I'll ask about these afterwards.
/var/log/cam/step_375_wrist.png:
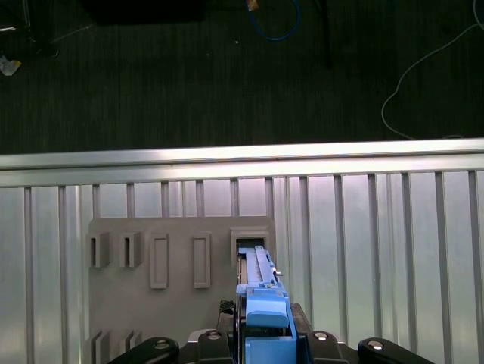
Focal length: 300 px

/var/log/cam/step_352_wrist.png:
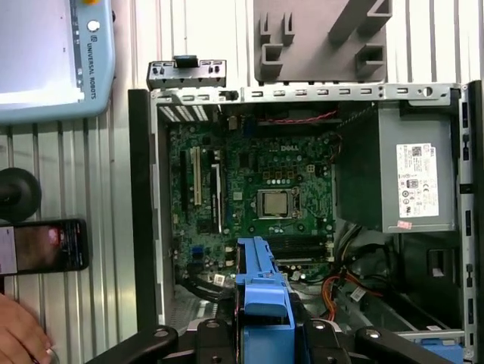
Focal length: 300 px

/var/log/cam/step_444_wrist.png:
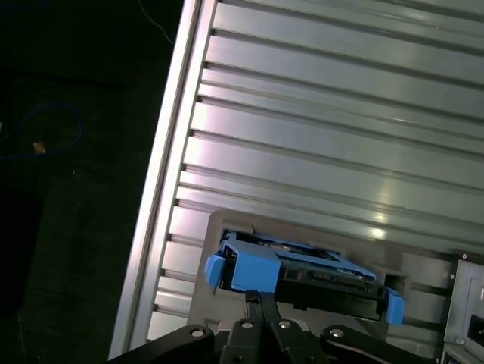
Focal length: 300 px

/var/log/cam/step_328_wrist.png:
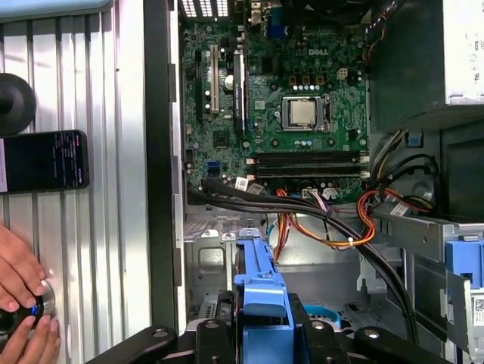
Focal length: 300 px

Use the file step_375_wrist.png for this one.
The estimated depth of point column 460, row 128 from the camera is 47 in.
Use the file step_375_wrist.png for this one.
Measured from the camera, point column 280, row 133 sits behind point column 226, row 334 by 42 in.
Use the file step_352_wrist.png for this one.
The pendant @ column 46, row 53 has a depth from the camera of 17 in.
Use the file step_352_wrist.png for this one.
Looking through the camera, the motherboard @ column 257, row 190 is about 18 in away.
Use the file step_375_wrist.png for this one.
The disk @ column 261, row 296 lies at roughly 5 in from the camera.
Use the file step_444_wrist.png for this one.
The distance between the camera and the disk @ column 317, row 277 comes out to 7 in.
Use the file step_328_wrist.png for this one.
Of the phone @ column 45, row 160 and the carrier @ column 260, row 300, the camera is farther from the phone.
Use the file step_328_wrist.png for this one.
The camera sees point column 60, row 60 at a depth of 16 in.
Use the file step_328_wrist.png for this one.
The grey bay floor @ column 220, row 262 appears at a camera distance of 16 in.
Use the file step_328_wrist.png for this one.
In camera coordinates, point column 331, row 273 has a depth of 16 in.
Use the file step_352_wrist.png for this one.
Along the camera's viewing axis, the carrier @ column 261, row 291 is 5 in out.
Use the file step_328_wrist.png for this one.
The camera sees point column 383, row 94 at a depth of 15 in.
